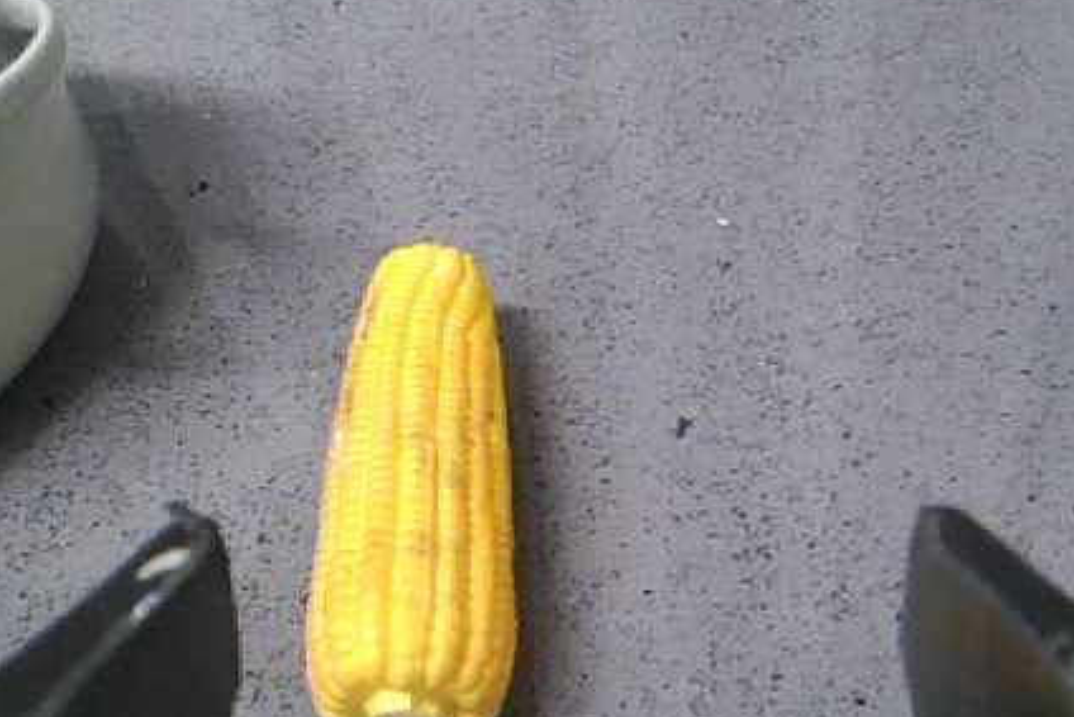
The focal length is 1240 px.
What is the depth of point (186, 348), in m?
0.422
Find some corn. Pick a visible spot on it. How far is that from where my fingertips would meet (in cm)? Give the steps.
Where the fingertips would meet: pixel (571, 596), depth ≈ 11.7 cm
Corn: pixel (411, 604), depth ≈ 28.5 cm
Ahead = object depth - fingertip depth = 28.5 - 11.7 = 16.8 cm
Right of the fingertips ≈ -3.6 cm
Down from the fingertips ≈ 4.7 cm
Distance = sqrt(ahead^2 + right^2 + down^2) = sqrt(16.8^2 + (-3.6)^2 + 4.7^2) = 17.8 cm
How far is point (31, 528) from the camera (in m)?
0.371
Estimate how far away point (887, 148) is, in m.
0.466
